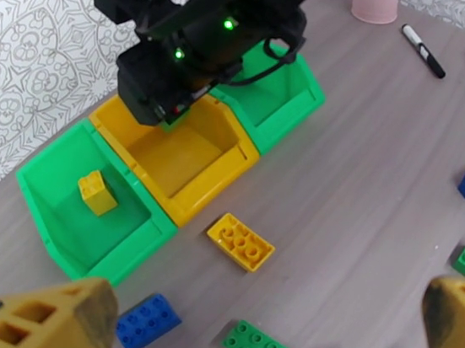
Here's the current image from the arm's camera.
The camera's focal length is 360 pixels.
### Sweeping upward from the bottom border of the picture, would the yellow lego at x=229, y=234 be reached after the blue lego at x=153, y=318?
Yes.

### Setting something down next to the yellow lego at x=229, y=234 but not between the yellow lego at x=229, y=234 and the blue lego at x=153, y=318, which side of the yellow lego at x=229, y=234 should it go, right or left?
Right.

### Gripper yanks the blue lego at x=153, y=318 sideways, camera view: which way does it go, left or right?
Right.

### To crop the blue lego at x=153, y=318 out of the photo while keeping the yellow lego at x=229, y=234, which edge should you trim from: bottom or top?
Bottom.

